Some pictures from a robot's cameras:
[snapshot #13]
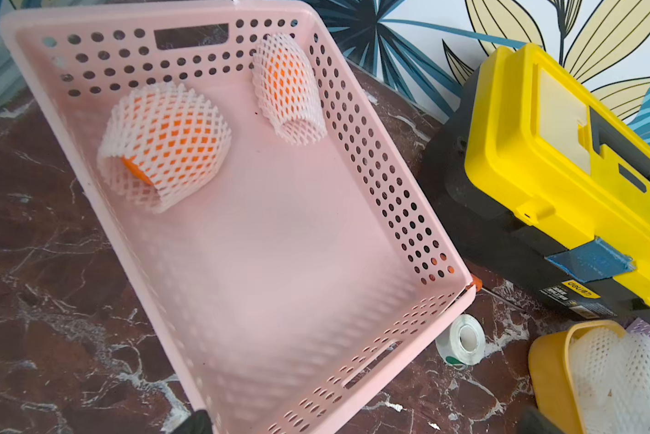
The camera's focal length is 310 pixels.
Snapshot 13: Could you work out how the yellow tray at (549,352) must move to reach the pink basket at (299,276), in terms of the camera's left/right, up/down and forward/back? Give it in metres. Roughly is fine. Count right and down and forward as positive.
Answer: (-0.30, -0.10, -0.07)
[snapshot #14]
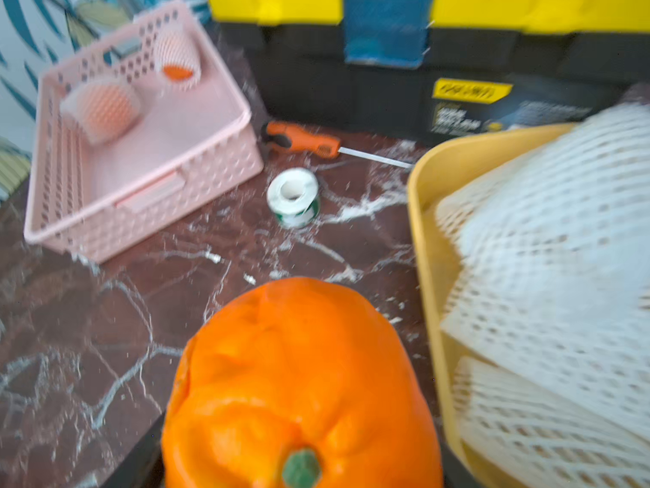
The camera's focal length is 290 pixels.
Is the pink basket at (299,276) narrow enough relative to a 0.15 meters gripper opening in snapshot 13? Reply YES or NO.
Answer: NO.
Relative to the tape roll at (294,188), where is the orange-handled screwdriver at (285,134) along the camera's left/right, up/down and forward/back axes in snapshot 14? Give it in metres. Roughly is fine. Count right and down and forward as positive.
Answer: (-0.01, -0.06, 0.03)
